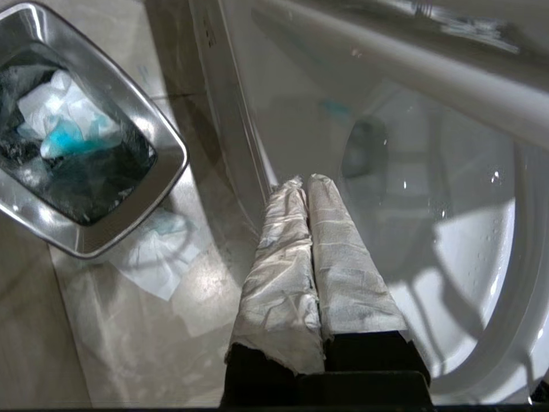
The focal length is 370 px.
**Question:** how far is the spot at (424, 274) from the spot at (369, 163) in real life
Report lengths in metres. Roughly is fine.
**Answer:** 0.17 metres

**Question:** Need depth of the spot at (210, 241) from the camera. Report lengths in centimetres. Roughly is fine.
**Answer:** 71 centimetres

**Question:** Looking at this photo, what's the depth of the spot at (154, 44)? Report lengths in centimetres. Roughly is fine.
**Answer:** 64 centimetres

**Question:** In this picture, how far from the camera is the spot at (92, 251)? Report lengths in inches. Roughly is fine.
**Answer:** 15 inches

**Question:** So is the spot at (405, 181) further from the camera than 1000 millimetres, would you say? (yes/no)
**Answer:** no

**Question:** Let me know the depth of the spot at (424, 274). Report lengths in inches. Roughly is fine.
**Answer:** 20 inches

